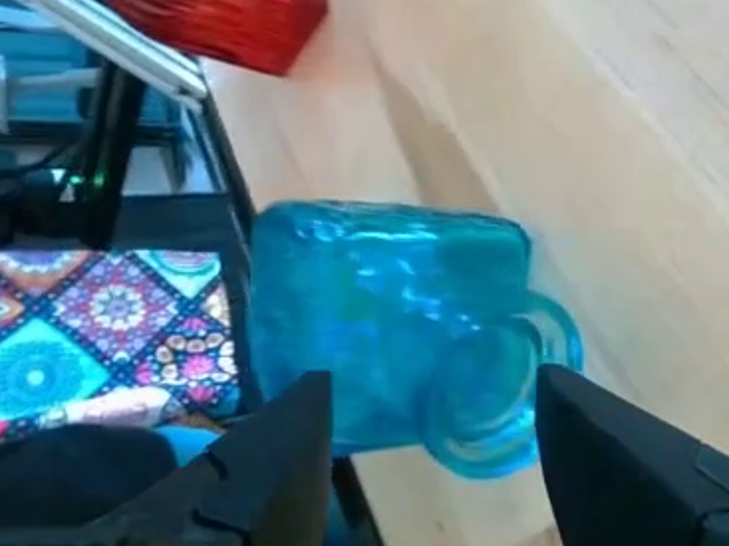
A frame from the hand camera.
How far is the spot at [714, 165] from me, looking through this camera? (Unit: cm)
The camera is 14.5 centimeters from the spot at [714, 165].
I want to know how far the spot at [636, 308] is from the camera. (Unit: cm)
Approximately 16.2 centimeters.
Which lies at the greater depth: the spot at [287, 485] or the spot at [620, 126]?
I'd go with the spot at [620, 126].
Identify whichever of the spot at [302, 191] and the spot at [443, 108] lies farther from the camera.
The spot at [302, 191] is further.
